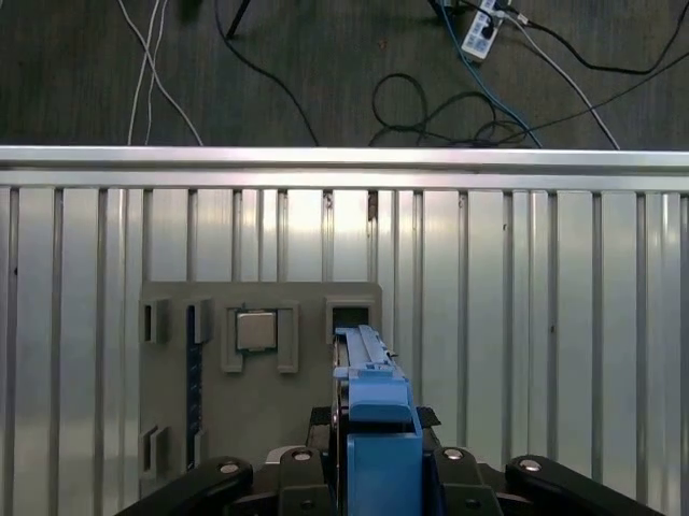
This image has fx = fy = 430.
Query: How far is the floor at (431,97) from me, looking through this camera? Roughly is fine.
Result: Depth: 48 in.
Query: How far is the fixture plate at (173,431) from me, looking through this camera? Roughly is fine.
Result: Depth: 14 in.
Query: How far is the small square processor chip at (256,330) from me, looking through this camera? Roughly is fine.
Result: Depth: 14 in.
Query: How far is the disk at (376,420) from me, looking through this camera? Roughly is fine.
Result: Depth: 5 in.
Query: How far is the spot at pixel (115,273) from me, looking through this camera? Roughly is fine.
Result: Depth: 15 in.
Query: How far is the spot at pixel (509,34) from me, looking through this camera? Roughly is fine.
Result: Depth: 48 in.
